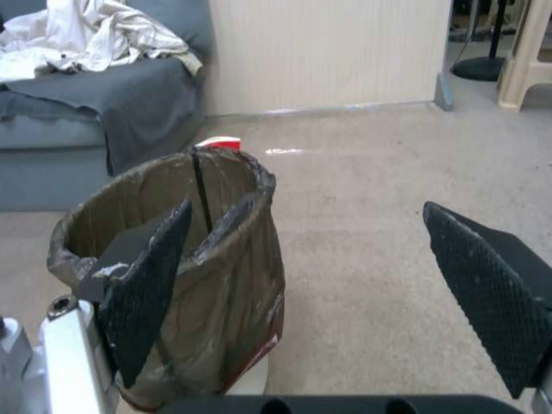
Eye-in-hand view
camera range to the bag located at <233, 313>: 31.0 cm
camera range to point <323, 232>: 71.7 cm
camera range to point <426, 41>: 131.5 cm
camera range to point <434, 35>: 130.5 cm
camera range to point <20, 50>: 100.5 cm
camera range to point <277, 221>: 77.2 cm
